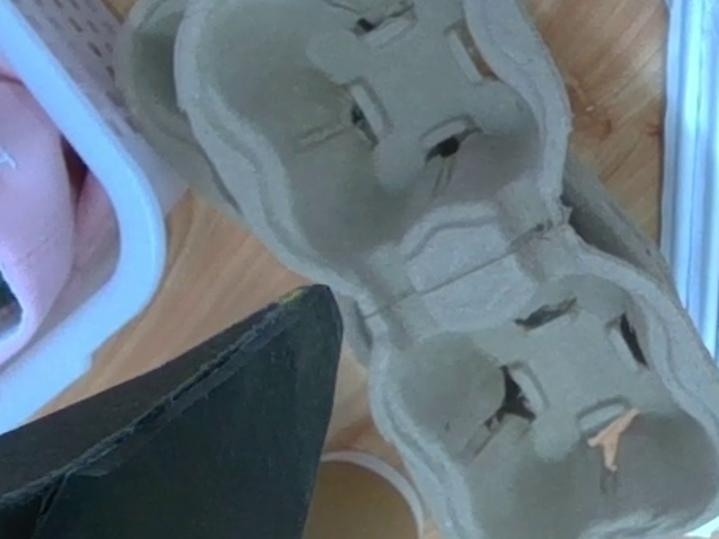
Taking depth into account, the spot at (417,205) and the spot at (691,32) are 11.5cm apart.
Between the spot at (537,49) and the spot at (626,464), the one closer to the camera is the spot at (537,49).
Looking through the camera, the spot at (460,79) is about 32.3cm away.
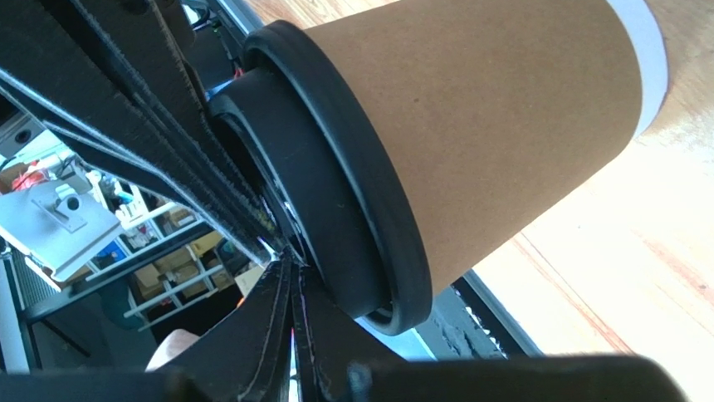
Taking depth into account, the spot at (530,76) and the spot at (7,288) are 506.4cm apart.
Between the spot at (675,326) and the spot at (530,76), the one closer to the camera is the spot at (530,76).
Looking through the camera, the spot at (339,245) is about 11.6cm away.
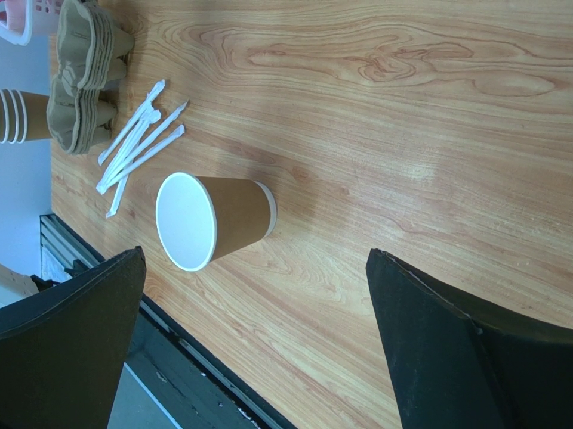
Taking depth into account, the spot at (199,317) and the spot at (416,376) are 43.0cm apart.
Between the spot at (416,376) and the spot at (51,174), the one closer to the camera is the spot at (416,376).
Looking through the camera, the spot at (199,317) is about 49.8cm away.
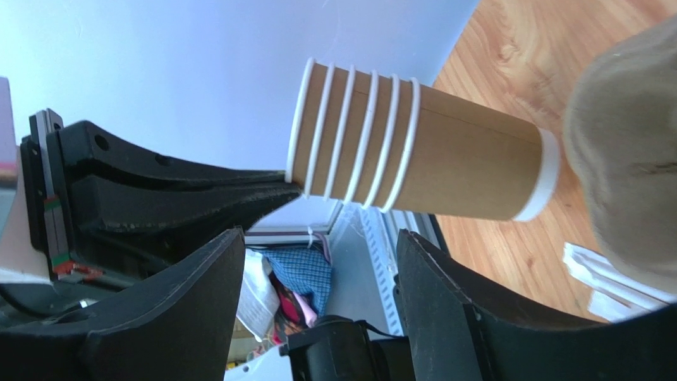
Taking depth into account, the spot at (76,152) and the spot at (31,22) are 31.8cm apart.
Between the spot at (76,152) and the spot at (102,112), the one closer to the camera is the spot at (76,152).
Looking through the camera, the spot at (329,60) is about 47.1cm away.
